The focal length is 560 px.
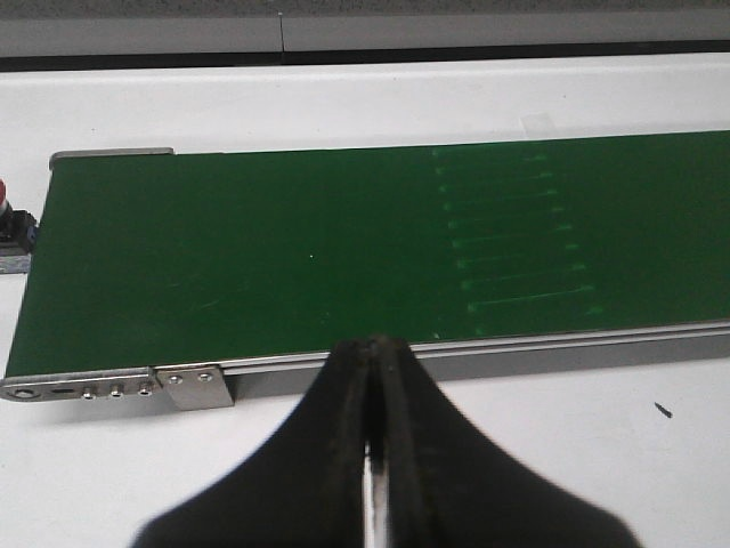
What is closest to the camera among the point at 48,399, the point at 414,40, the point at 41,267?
the point at 48,399

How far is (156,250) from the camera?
342mm

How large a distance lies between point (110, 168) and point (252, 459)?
0.349m

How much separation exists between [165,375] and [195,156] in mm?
151

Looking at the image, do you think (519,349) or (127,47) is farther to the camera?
(127,47)

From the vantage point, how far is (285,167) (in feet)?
1.255

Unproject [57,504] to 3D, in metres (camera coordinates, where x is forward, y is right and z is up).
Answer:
(0.328, -0.178, -0.146)

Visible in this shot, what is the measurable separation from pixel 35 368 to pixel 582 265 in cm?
31.9

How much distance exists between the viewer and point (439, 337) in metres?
0.324

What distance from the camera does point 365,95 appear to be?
0.519 metres

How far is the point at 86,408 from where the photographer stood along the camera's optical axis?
358 millimetres

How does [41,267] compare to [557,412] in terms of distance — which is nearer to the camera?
[41,267]

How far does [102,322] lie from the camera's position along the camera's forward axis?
0.316 meters

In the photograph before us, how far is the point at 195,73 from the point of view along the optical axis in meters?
0.518

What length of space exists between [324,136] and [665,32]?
348mm

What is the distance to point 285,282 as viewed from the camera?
33.6cm

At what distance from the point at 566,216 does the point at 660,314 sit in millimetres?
83

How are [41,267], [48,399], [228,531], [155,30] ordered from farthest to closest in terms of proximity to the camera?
[155,30]
[41,267]
[48,399]
[228,531]

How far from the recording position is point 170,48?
0.511 meters

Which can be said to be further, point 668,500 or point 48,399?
point 668,500

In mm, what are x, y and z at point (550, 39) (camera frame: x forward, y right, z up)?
(545, 177, 203)

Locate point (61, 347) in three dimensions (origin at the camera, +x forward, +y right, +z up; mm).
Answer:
(306, -164, -52)

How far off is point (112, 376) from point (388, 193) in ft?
0.648
